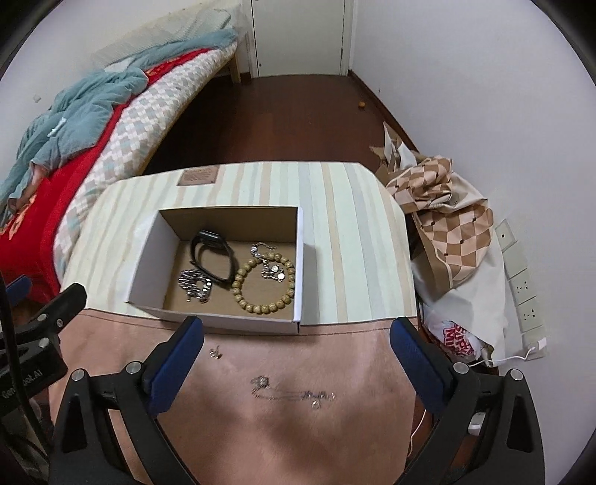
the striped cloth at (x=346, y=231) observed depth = 31 centimeters
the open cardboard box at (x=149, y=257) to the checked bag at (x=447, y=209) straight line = 74 centimeters
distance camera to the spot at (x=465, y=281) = 55 centimeters
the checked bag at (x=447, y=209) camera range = 58 centimeters
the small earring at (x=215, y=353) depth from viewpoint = 23 centimeters
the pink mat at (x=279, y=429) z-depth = 19 centimeters
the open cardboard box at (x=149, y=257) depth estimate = 23 centimeters
